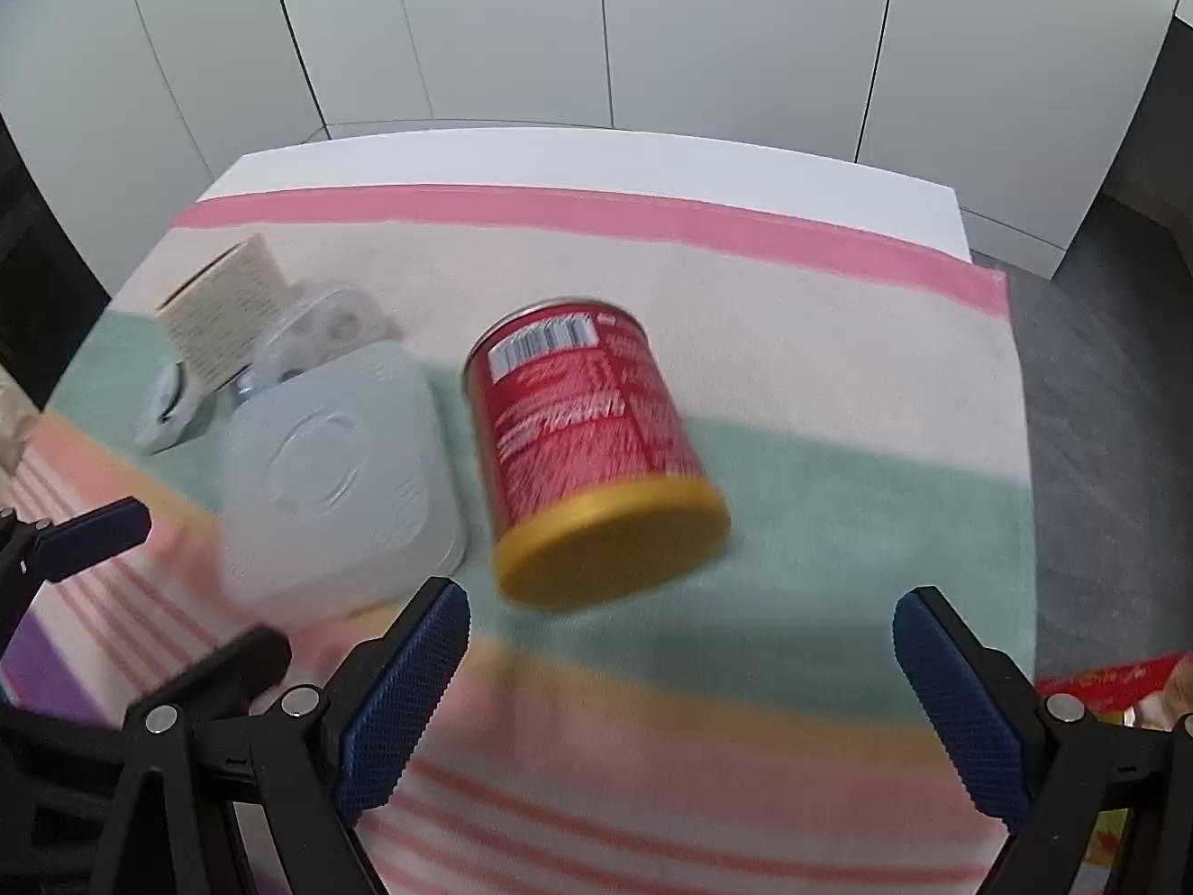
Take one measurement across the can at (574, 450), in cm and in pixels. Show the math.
Physical size ≈ 4.6 cm
Opposite edges: (484, 482), (677, 416)
Size in the image = √((677 - 484)² + (482 - 416)²) = 204 px
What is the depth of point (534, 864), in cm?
10.9
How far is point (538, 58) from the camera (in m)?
0.863
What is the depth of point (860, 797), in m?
0.118
